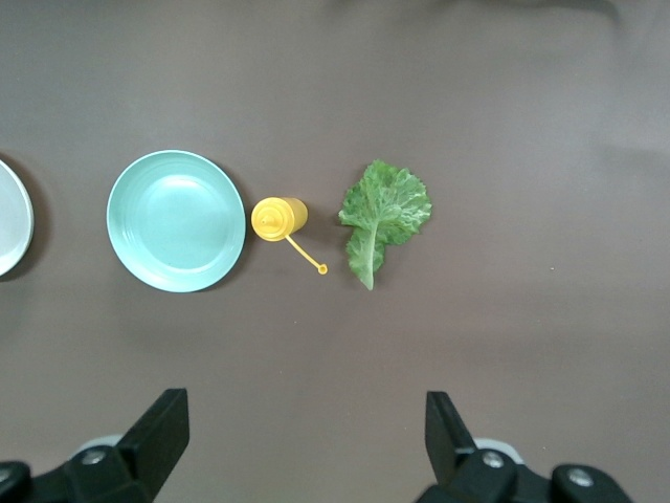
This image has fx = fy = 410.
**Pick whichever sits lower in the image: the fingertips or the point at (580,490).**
the point at (580,490)

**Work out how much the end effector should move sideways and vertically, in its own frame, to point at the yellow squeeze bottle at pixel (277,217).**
5 cm to the left and 7 cm up

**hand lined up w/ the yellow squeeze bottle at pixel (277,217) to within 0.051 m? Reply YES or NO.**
NO

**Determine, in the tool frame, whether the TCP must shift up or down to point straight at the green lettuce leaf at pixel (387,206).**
up

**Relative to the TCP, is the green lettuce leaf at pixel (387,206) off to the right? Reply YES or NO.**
YES

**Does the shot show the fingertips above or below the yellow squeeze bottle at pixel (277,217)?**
below

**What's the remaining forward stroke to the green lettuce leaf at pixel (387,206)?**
40 cm

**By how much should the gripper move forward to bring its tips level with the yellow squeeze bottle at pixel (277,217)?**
28 cm

